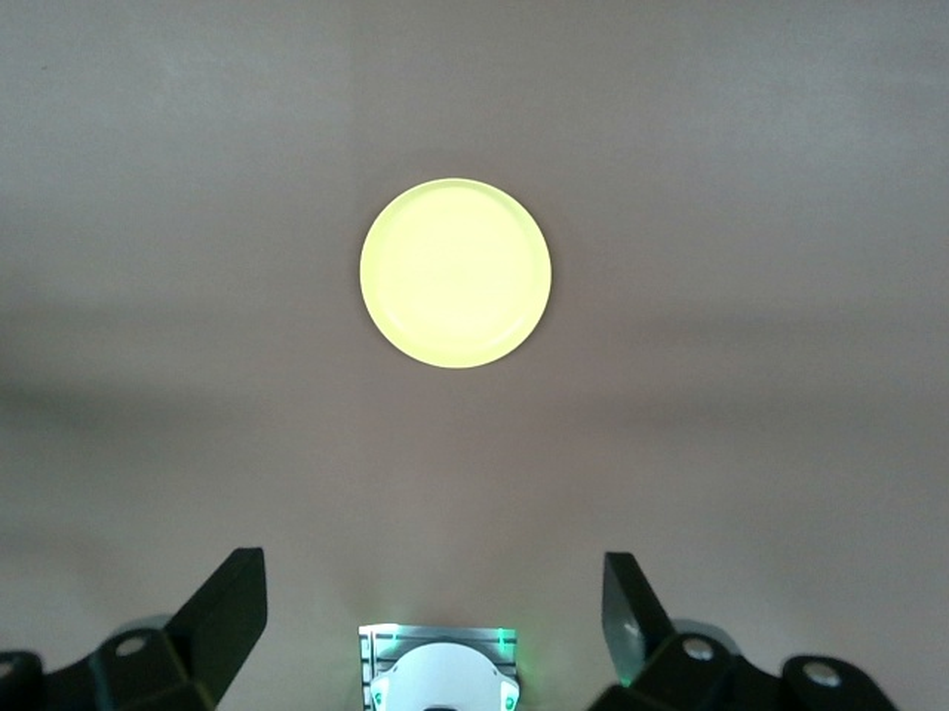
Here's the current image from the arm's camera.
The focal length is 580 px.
Moving straight along its axis, the tool tip reaches the level of the yellow plate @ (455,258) after 41 cm.
For the fingers to point right at the yellow plate, the wrist-cam view says move up.
